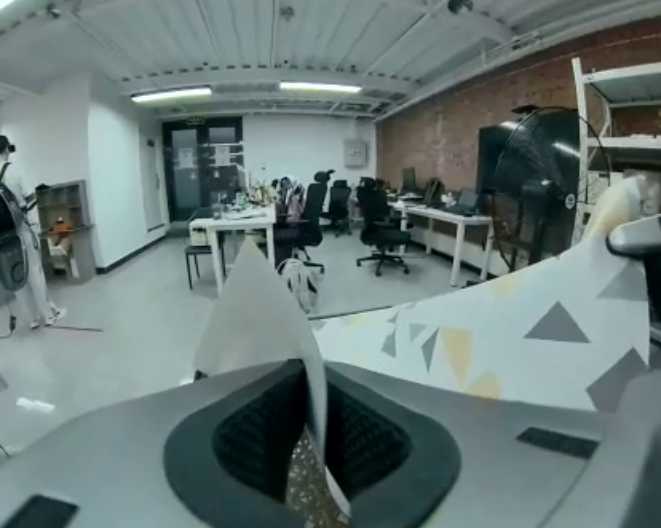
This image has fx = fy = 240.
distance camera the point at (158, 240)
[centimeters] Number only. 450.5
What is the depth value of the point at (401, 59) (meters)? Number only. 2.892
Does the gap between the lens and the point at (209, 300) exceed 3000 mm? Nope.
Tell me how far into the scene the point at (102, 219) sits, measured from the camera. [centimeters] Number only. 261.1
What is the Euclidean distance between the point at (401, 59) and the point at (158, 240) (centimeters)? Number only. 573.7
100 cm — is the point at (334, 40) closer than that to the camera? Nope.
